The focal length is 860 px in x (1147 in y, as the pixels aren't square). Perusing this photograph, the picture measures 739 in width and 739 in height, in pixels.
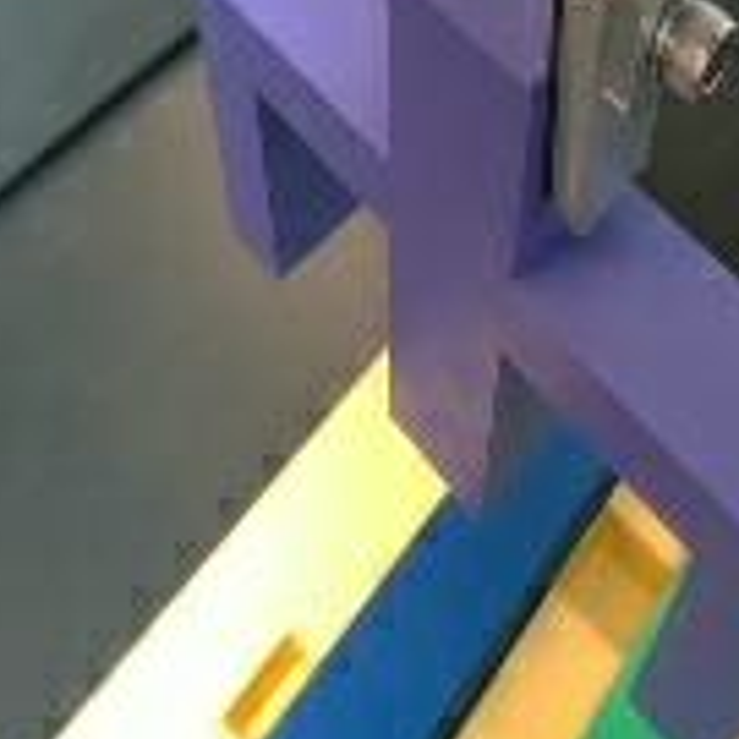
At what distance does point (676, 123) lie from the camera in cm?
36.3

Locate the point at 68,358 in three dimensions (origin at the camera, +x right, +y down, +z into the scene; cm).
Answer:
(-14.3, -0.5, 43.0)

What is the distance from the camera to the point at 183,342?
430 mm

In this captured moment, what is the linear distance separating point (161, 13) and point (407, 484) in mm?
293

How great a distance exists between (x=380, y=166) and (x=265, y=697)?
0.191m

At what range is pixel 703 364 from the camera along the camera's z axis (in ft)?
0.467

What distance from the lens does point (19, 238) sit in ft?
1.518

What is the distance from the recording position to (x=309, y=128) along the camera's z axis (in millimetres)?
183

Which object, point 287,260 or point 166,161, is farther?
point 166,161

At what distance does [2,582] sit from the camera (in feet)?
1.264

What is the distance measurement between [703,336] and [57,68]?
1.397 feet

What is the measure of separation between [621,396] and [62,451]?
324 mm

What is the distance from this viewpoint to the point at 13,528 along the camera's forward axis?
0.395 meters

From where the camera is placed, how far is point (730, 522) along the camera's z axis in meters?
0.132

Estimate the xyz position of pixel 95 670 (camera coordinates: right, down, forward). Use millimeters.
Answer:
(-109, 90, 367)

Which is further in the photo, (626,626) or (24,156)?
(24,156)

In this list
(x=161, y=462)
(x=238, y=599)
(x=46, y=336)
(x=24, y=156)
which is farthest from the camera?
(x=24, y=156)

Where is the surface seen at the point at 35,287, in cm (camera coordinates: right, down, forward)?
(-16.7, -3.2, 44.9)

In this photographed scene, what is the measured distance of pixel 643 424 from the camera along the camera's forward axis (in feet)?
0.457

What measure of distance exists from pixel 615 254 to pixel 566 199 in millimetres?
21

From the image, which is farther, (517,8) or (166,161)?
(166,161)

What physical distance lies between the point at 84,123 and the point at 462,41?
40.6 cm

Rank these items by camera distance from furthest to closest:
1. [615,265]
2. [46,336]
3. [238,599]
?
[46,336] > [238,599] > [615,265]
